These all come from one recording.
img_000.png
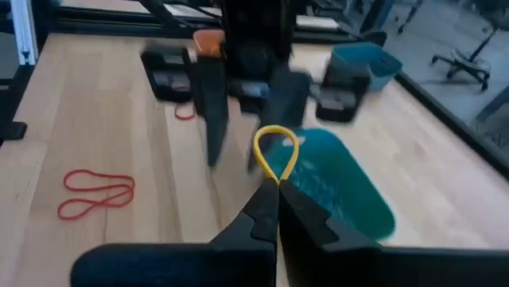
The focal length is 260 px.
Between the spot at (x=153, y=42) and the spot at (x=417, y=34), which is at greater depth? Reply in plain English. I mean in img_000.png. The spot at (x=417, y=34), I'd say.
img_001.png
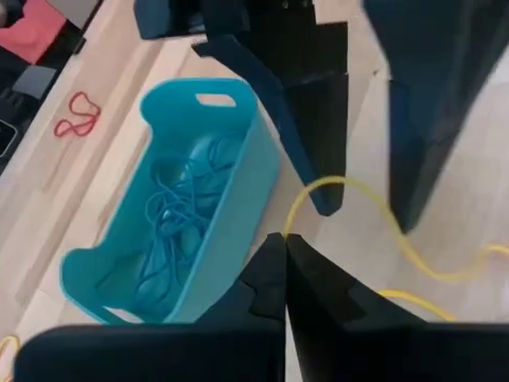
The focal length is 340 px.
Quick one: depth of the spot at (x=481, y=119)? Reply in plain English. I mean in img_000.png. Somewhere near 2.42 metres.
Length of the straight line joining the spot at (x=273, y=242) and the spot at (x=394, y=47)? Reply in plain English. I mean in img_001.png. It comes to 0.06 metres.
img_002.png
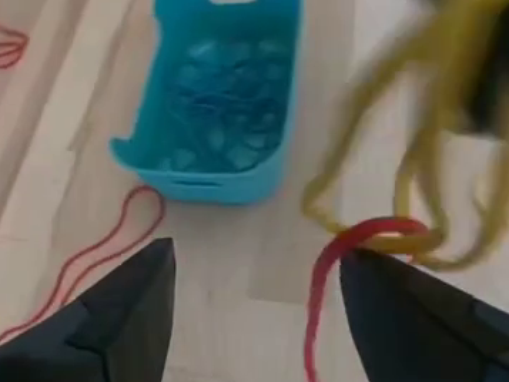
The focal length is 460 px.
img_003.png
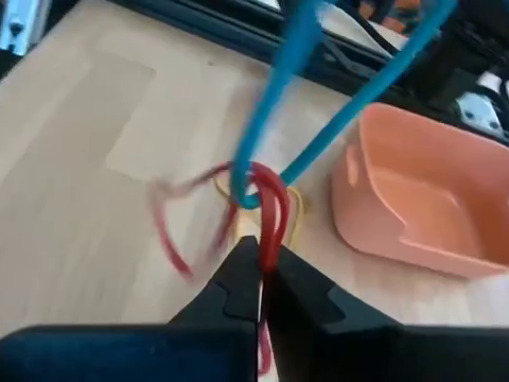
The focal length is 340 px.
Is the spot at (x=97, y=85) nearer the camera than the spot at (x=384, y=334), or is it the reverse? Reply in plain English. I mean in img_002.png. The spot at (x=384, y=334), by the look of it.
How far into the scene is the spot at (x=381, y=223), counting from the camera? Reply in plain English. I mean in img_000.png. Its depth is about 0.27 metres.
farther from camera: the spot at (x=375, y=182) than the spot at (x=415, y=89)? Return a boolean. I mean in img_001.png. True
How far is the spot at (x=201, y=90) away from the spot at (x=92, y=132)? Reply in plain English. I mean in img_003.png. Roughly 0.10 metres in a straight line.
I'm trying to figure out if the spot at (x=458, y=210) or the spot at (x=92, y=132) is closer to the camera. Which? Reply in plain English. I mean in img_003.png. Should be the spot at (x=92, y=132).
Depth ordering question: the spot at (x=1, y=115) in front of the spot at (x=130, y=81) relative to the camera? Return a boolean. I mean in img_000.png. True
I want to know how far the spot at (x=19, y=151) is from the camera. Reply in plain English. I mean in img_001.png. Estimated at 0.43 metres.
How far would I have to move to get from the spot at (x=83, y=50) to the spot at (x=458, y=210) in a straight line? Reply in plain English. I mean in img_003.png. Straight line: 0.35 metres.
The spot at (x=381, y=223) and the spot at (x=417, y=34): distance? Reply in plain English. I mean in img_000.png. Estimated: 4.54 metres.
